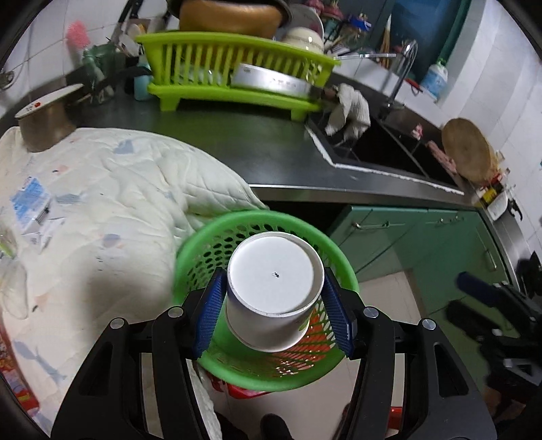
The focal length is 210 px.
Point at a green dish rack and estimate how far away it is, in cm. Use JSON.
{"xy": [226, 94], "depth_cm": 35.4}
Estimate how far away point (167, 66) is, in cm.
28.0
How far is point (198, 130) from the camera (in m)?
0.340
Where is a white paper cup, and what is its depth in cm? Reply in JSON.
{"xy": [271, 287], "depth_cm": 10.5}
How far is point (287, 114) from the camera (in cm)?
47.2
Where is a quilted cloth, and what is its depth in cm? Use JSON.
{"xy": [102, 203], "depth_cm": 18.9}
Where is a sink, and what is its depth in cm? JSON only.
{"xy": [389, 149], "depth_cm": 65.1}
